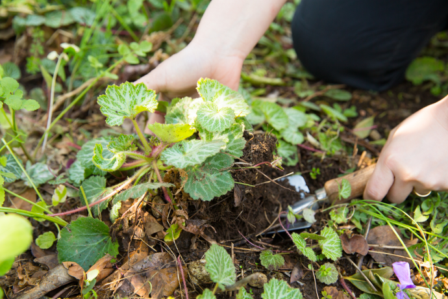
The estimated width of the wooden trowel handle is four centimetres.
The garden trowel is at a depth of forty-eight centimetres.
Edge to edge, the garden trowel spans six centimetres.
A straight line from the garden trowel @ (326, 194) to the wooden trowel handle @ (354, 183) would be five centimetres long.
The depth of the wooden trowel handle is forty-eight centimetres.
